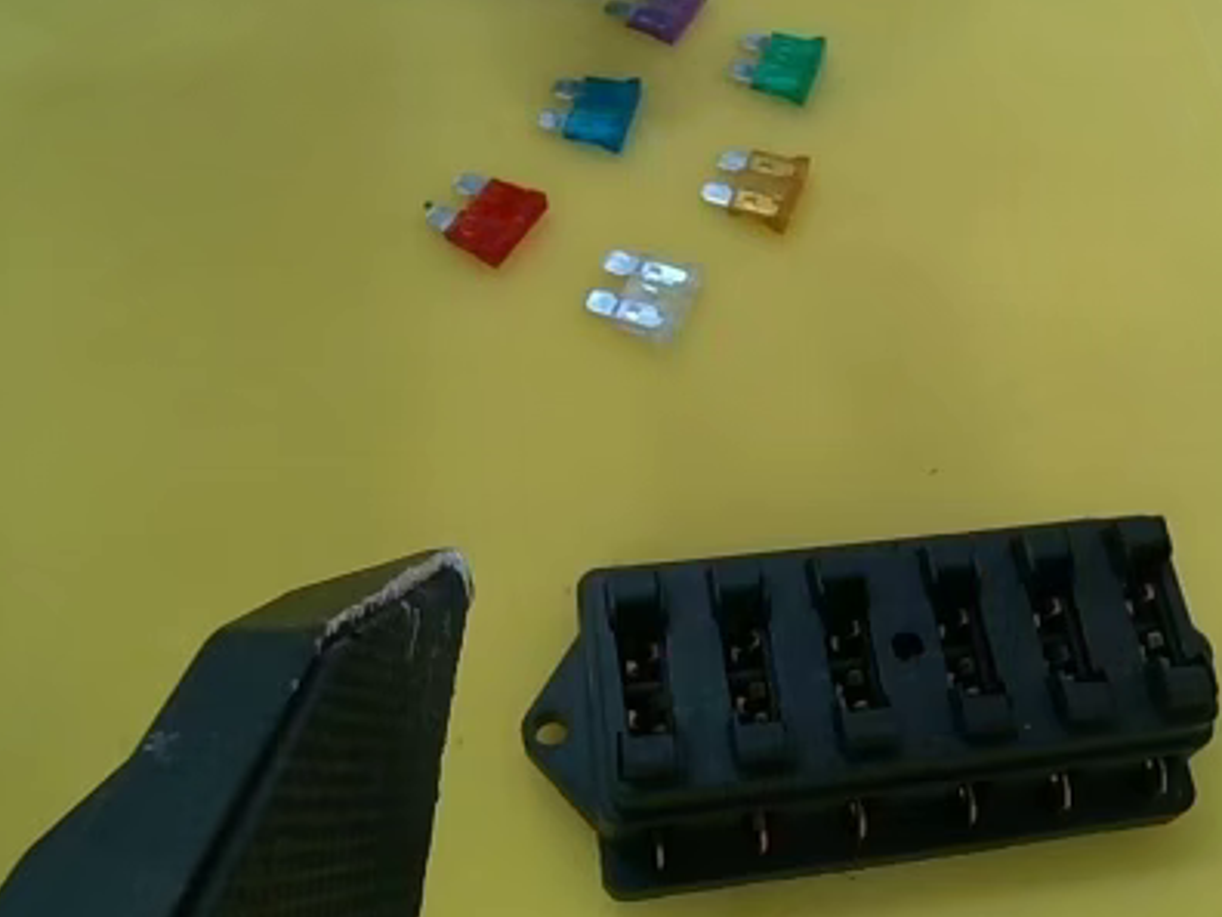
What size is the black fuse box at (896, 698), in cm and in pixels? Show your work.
Real size ≈ 10.2 cm
Endpoints: (526, 745), (1211, 659)
Size in the image = √((1211 - 526)² + (745 - 659)²) = 690 px
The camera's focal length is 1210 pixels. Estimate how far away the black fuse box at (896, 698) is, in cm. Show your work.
Distance = focal length × real size / size in the image = 1210 × 10.2 / 690 = 17.9 cm
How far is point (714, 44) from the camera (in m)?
0.26
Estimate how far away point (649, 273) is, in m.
0.23
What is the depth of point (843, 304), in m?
0.23
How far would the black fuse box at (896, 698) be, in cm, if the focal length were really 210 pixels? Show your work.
Distance = focal length × real size / size in the image = 210 × 10.2 / 690 = 3.1 cm
